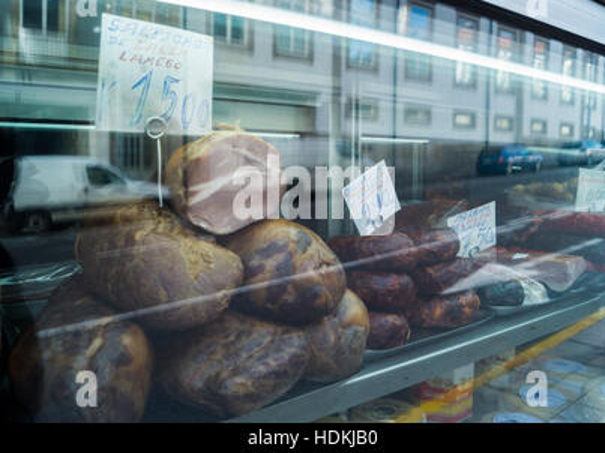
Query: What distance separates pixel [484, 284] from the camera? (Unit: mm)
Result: 1100
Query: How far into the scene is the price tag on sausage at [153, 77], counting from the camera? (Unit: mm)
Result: 776
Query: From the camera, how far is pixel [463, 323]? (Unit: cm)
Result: 101.4
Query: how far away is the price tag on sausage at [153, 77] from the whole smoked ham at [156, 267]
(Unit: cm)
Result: 26.1
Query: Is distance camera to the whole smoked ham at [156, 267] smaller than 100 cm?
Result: yes
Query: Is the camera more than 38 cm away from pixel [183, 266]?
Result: yes
